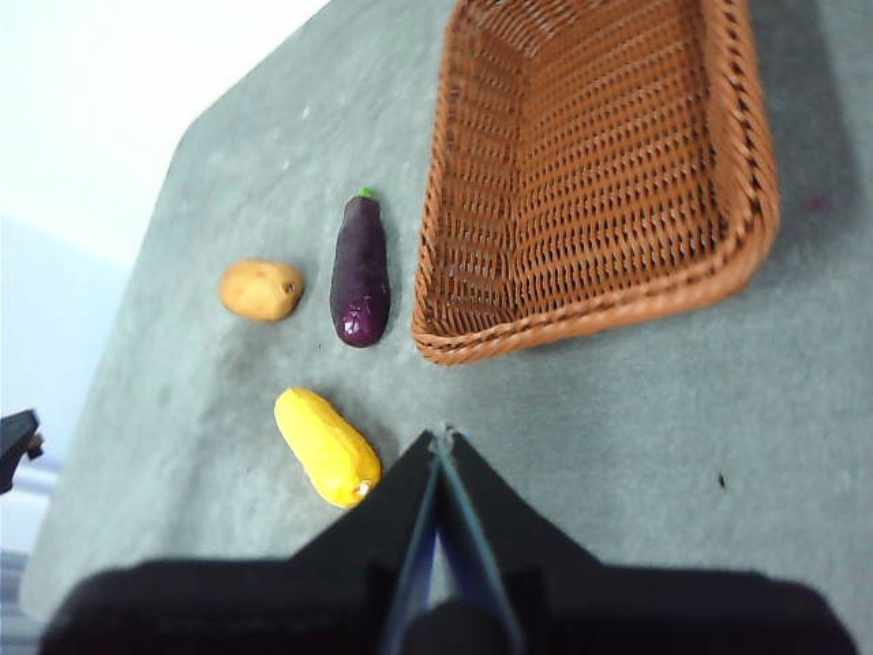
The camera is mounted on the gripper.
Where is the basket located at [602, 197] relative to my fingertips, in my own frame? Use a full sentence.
The fingertips will meet the basket after a gripper-frame move of 4 in right, 1 in up and 9 in forward.
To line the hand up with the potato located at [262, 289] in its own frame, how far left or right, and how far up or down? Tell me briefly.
You'd move 6 in left and 4 in down.
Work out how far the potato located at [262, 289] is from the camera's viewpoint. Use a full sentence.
From where the picture was taken, the potato located at [262, 289] is about 21 in away.
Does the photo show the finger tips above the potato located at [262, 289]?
No.
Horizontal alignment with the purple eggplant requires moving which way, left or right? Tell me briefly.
The purple eggplant lies to the gripper's left.
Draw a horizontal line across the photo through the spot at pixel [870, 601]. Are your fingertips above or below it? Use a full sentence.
The fingertips appear above the spot at pixel [870, 601] in the photo.
